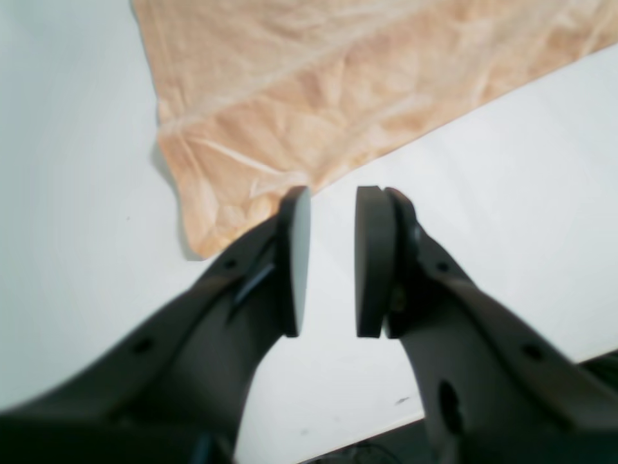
Input: Between the spot at pixel x=131, y=124 and the spot at pixel x=482, y=92, what's closest to the camera?
Output: the spot at pixel x=482, y=92
Input: Which sits further from the lens, the spot at pixel x=609, y=225 or the spot at pixel x=357, y=127?
Output: the spot at pixel x=357, y=127
Input: Let me know whether the spot at pixel x=181, y=53 is farther from the camera than 6 inches. (Y/N)
Output: Y
Input: Which is the far one, the spot at pixel x=262, y=162 or the spot at pixel x=18, y=112?
Output: the spot at pixel x=18, y=112
